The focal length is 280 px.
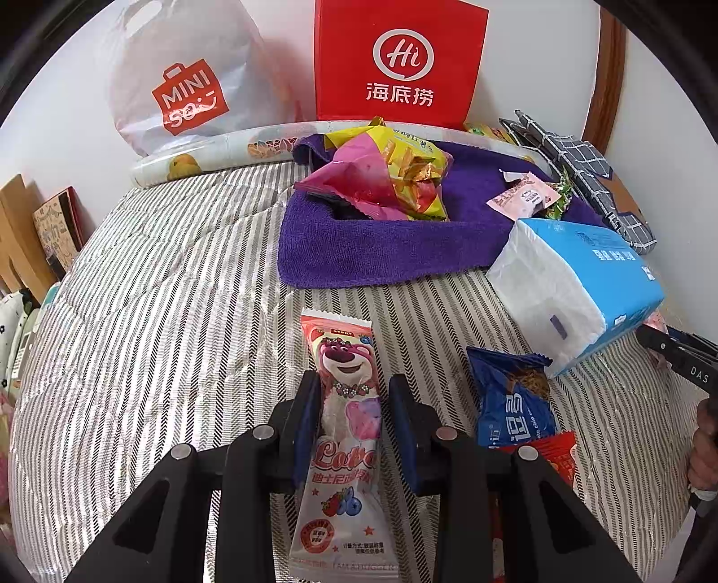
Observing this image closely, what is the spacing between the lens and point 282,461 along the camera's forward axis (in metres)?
0.07

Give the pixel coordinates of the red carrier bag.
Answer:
[400,63]

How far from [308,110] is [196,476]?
0.48m

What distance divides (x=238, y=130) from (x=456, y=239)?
0.960ft

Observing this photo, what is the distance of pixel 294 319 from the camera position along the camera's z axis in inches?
6.00

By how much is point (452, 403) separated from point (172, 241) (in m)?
0.24

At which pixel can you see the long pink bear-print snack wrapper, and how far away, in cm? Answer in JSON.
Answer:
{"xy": [343, 431], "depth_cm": 10.1}

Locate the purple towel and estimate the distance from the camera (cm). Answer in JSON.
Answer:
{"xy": [382, 251], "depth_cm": 15.7}

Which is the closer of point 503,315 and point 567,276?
point 567,276

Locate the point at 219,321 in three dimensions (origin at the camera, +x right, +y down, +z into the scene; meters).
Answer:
(-0.079, 0.005, 0.148)

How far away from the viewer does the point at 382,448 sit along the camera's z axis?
109 millimetres

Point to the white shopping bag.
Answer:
(178, 80)

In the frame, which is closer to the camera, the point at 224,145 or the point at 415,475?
the point at 415,475

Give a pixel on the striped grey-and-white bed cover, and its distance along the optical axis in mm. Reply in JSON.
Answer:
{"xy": [157, 314], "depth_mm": 147}

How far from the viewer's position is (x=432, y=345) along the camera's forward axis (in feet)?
0.48

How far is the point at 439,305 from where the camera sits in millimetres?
166

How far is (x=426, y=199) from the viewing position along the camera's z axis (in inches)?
6.23

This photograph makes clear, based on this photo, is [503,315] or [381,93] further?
[381,93]

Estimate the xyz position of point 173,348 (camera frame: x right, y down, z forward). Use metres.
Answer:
(-0.105, 0.021, 0.134)

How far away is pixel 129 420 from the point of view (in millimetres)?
101

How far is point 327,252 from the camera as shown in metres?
0.16

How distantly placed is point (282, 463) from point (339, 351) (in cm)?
6.5
